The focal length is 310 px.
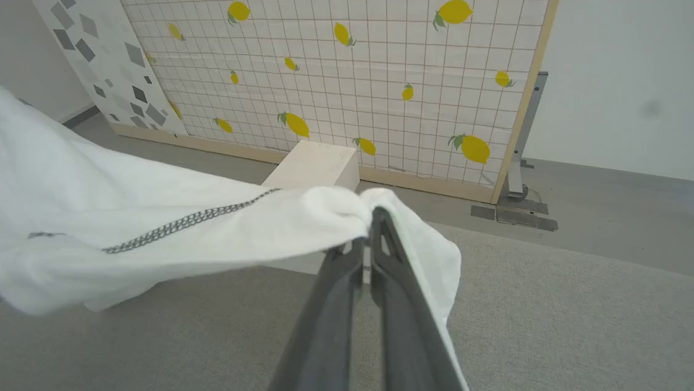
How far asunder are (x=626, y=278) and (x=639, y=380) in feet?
0.46

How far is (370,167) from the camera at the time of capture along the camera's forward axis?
3.508ft

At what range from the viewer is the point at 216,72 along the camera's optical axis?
41.10 inches

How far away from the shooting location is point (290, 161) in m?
1.02

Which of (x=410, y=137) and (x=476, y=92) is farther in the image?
(x=410, y=137)

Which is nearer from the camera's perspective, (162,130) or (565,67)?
(565,67)

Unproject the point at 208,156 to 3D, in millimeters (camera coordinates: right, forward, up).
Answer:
(-618, 1368, 173)

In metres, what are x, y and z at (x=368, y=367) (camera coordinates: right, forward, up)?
(0.022, 0.312, -0.175)

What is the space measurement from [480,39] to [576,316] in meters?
0.60

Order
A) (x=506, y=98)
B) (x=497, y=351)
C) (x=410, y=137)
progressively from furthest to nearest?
(x=410, y=137) > (x=506, y=98) > (x=497, y=351)

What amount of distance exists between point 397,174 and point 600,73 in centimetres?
63.1

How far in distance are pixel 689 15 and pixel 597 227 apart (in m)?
0.56

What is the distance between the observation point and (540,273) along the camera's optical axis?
1.296ft

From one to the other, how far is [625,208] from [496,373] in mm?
925

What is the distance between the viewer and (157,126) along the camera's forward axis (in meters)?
1.39

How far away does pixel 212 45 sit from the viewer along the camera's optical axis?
3.181 feet

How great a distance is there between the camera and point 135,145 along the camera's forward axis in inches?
59.45

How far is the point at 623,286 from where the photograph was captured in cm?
37.0

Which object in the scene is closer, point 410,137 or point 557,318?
point 557,318

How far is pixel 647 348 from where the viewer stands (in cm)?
30.9

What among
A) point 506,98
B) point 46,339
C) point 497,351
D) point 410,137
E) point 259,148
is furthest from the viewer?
point 259,148

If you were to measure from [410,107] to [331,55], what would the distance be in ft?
0.87

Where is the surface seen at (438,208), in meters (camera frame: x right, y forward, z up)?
(0.299, 0.980, -0.043)
